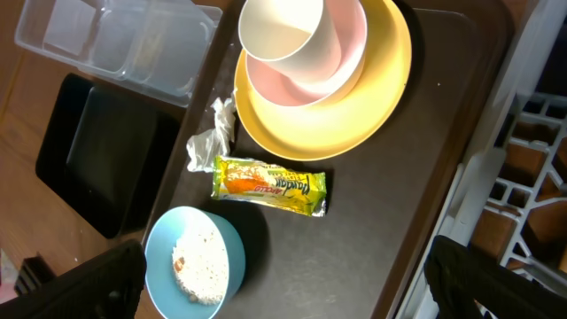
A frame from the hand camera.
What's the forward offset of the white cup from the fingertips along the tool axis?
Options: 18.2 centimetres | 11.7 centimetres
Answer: 18.2 centimetres
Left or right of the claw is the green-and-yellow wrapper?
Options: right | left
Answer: left
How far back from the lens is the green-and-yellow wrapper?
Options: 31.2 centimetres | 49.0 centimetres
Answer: 31.2 centimetres
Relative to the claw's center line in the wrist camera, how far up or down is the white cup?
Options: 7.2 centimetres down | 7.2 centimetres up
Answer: 7.2 centimetres up
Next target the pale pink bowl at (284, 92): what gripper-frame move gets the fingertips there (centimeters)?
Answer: 0.3 centimetres to the right, 1.1 centimetres up and 22.1 centimetres forward.
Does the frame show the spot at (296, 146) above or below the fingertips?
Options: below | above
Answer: above
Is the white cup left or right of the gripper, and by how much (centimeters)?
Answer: 0.3 centimetres to the right.
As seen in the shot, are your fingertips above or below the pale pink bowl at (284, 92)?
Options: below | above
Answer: below
